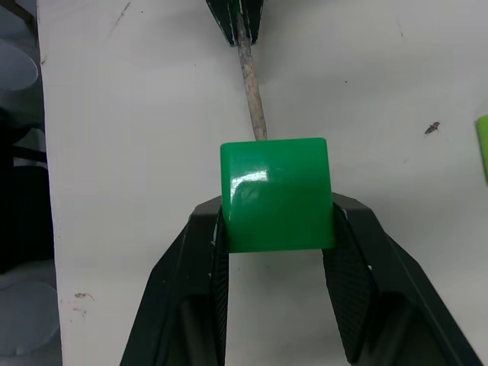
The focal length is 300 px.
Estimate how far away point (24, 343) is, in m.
0.223
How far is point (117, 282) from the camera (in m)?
0.114
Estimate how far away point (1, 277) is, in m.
0.232
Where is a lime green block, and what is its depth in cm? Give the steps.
Position in the image: (277, 192)
Endpoints: (222, 198), (331, 192)
Apparent size = sqrt((331 - 222)^2 + (198 - 192)^2) = 109 px
Real size: about 2.9 cm
Distance = focal length * real size / apparent size = 300 * 2.9 / 109 = 8.0 cm
